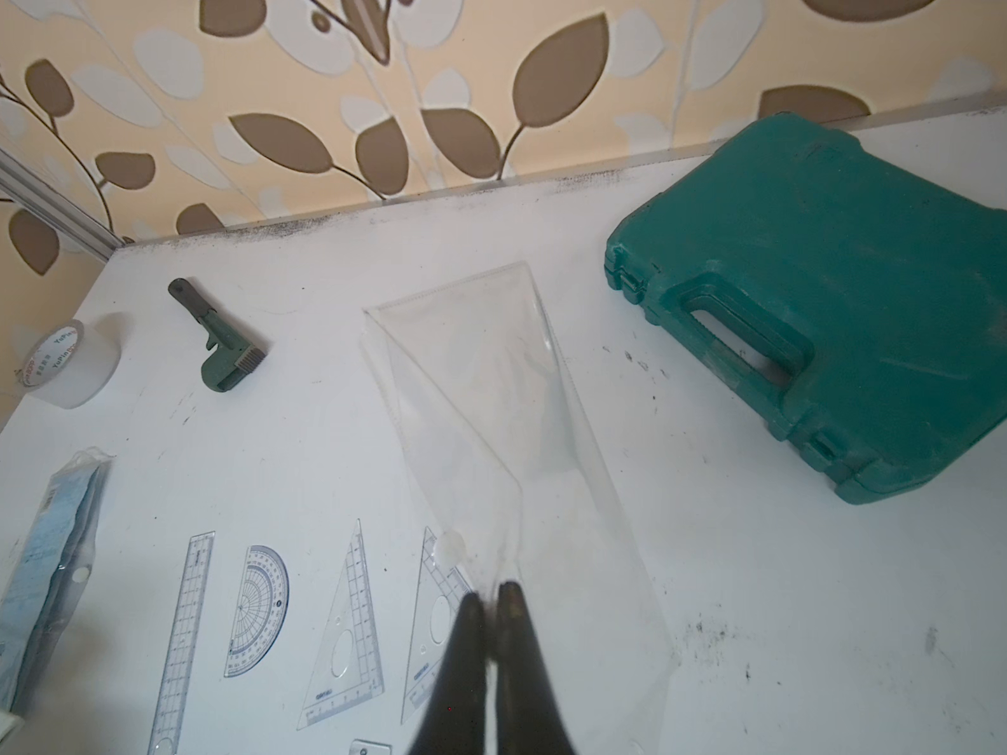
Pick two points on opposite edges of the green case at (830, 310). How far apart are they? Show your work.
Actual size ≈ 18.6 cm
Edges: (747, 401), (943, 188)
Apparent size = √((943 - 747)² + (401 - 188)²) = 289 px
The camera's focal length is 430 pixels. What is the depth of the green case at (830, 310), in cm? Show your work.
Depth = focal length × actual size / apparent size = 430 × 18.6 / 289 = 27.7 cm
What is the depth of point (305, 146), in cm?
51.3
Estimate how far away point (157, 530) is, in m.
0.415
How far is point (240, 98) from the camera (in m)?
0.474
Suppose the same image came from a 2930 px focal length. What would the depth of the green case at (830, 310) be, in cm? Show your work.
Depth = focal length × actual size / apparent size = 2930 × 18.6 / 289 = 188.6 cm
